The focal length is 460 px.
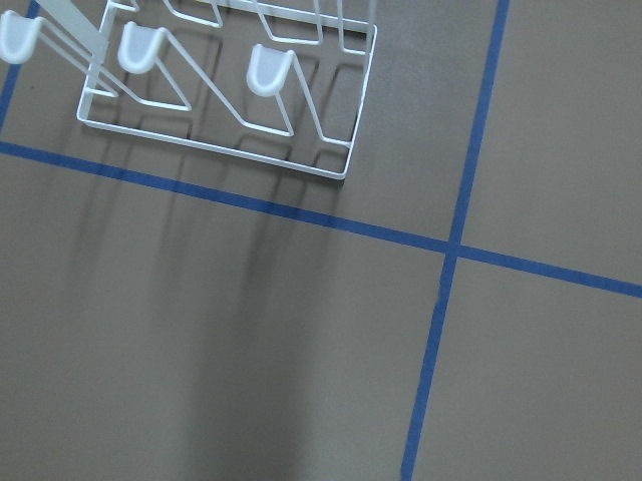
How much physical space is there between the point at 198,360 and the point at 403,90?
27.9 centimetres

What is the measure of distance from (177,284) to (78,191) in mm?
115

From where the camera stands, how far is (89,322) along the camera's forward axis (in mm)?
377

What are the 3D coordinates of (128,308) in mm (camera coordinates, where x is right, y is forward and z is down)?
(-157, 378, 56)

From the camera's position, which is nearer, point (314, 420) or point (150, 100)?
point (314, 420)

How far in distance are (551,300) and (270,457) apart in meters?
0.256

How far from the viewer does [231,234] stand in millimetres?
382

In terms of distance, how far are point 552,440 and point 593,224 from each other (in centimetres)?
17.4

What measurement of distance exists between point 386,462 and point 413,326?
0.354 ft

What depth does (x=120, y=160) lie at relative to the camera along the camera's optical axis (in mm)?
390

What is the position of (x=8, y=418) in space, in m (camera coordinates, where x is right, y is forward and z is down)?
(-0.253, 0.371, 0.145)

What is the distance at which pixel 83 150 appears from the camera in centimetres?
39.1

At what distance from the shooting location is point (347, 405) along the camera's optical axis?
36.7cm

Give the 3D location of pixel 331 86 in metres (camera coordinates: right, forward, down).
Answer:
(0.008, 0.391, -0.129)

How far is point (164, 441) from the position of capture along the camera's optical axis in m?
0.367

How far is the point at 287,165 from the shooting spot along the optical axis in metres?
0.382

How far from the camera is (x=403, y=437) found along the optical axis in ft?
1.195

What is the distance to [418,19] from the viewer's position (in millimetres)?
396

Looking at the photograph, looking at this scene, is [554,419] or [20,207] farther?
[20,207]

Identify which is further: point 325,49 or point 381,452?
point 325,49

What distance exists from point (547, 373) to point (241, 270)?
257 mm
